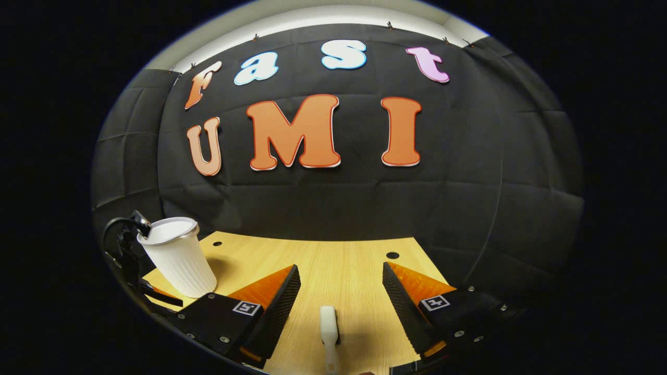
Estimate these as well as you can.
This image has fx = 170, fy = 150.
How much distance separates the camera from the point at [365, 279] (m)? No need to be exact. Estimated at 0.44 meters.
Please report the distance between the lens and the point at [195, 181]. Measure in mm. 622 millimeters, roughly.
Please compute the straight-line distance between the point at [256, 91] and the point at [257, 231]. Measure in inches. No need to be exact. Around 27 inches.
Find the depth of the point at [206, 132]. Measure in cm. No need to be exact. Looks like 53 centimeters.
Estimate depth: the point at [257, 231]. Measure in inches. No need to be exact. Around 28 inches.
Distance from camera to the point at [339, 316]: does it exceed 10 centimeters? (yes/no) Yes.
